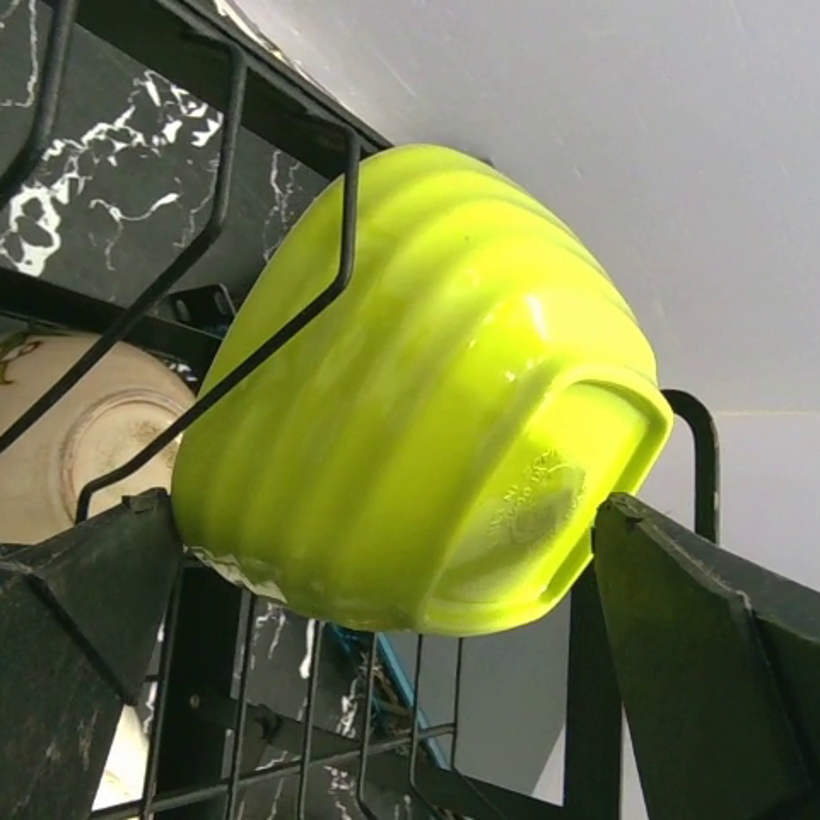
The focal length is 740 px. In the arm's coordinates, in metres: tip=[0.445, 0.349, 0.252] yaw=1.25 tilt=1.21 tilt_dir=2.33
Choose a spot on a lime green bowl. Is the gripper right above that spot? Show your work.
Lime green bowl: pixel (429, 393)
Spot straight below the gripper: (380, 505)
Offset right in the picture ≈ -0.024 m (as if seen from straight overhead; perspective puts the point's pixel right of the landing spot)
Offset up in the picture ≈ 0.017 m
Picture right, in the arm's axes = (cos(yaw), sin(yaw)) = (cos(1.25), sin(1.25)) = (0.315, 0.949)
Picture up, in the arm's axes = (-sin(yaw), cos(yaw)) = (-0.949, 0.315)
Move = offset right × picture right + offset up × picture up = -0.024 × (0.315, 0.949) + 0.017 × (-0.949, 0.315) = (-0.024, -0.017) m
Target = tip + move = (0.445, 0.349) + (-0.024, -0.017) = (0.421, 0.332) m
Length of the move = √((-0.024)² + (-0.017)²) = 0.029 m
Lined up (within 0.02 m)? 0.029 ≥ 0.02, so no
